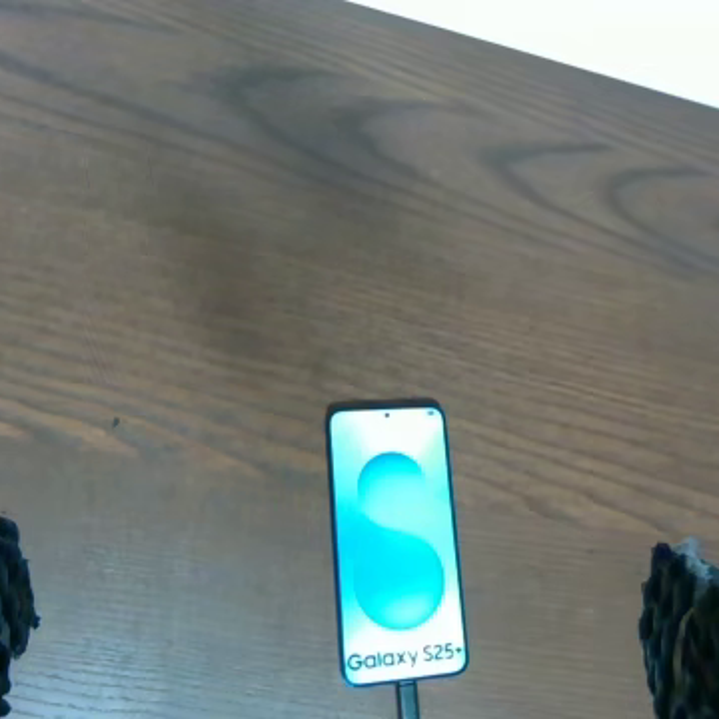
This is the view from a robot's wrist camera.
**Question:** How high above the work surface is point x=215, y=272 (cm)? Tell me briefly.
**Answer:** Its height is 0.0cm.

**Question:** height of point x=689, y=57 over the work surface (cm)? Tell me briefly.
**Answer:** It's 3.4cm up.

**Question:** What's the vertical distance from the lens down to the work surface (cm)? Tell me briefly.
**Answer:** The camera is at 39.1cm.

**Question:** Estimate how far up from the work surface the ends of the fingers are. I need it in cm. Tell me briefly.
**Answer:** The drop is 29.2cm.

